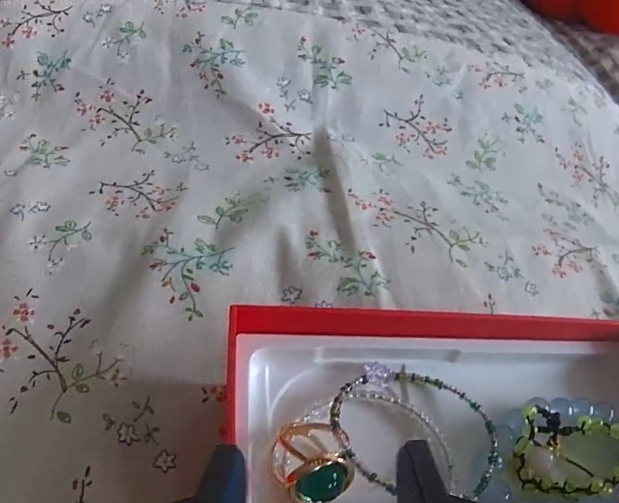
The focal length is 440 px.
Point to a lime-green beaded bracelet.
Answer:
[572, 469]

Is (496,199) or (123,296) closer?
(123,296)

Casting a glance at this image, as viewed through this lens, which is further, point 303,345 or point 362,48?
point 362,48

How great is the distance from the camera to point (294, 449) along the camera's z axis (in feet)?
0.496

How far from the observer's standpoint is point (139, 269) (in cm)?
24.6

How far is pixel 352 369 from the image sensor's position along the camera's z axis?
0.191 m

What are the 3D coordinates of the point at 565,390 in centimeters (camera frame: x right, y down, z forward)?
(10.6, 5.5, 19.2)

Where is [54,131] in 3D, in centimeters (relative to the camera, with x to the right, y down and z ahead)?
(-18.3, -9.1, 34.0)

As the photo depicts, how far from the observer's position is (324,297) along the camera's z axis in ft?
0.829

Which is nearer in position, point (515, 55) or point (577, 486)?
point (577, 486)

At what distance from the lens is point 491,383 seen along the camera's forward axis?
192 mm

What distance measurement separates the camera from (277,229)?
0.281 m

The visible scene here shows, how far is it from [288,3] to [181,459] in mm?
376

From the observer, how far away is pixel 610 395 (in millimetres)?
191

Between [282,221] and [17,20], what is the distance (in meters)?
0.286

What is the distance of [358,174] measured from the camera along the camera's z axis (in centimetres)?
33.6

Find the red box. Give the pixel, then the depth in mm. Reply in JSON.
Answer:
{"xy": [439, 322], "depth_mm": 190}

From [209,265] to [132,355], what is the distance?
61 millimetres

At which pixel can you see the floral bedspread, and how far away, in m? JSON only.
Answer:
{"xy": [110, 176], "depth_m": 0.310}

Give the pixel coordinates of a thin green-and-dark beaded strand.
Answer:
(439,395)

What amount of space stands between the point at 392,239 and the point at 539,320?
110 mm

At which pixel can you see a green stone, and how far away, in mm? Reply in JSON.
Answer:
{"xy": [317, 472], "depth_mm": 147}
